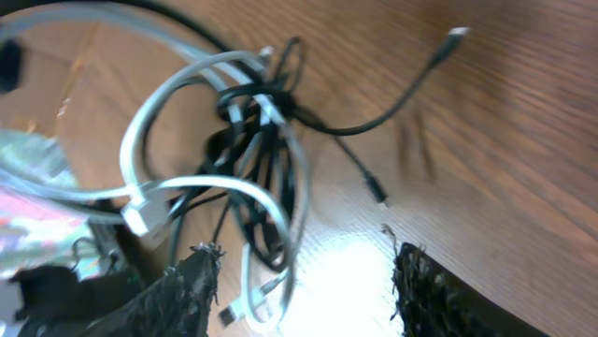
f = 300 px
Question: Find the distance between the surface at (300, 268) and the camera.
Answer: The depth is 34 cm.

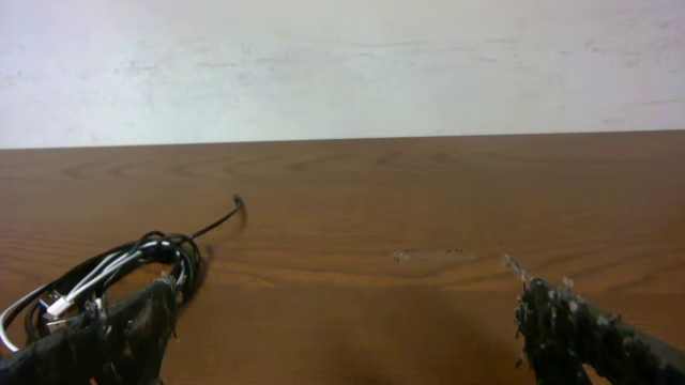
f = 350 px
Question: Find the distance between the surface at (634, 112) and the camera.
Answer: The depth is 55 cm.

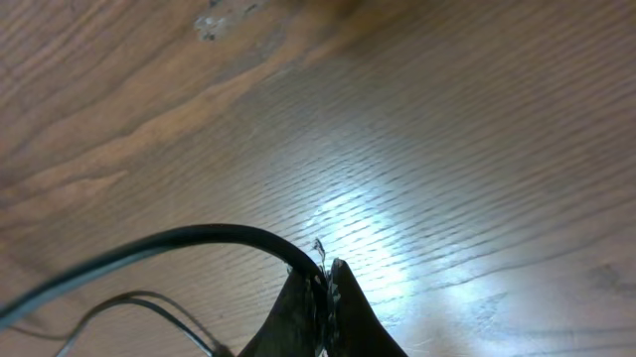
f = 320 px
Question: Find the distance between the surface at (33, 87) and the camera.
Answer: The depth is 21 cm.

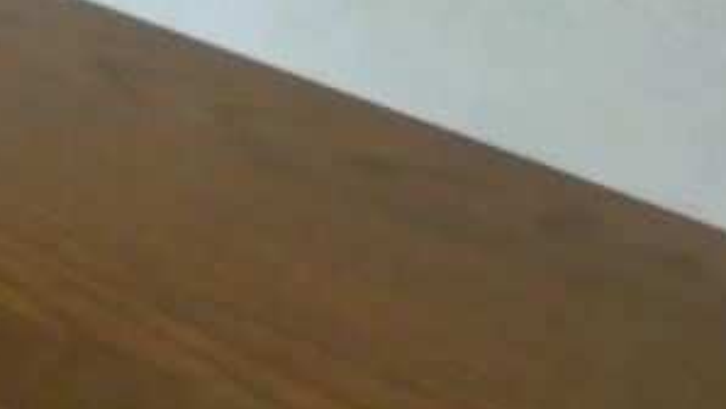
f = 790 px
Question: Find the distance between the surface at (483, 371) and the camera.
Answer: The depth is 39 cm.

